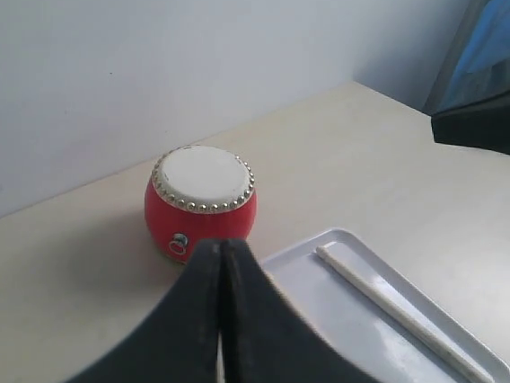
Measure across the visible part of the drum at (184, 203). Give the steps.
Real size ≈ 14.1 cm
Endpoints: (146, 219), (253, 177)
Apparent size = √((253 - 146)² + (219 - 177)²) = 115 px
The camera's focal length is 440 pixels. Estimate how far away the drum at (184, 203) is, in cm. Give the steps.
Distance from the camera = focal length × real size / apparent size = 440 × 14.1 / 115 = 53.9 cm
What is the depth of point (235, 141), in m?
0.79
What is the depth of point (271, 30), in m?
0.75
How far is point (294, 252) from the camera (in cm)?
57.8
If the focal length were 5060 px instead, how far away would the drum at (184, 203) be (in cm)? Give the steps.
Distance from the camera = focal length × real size / apparent size = 5060 × 14.1 / 115 = 620.4 cm
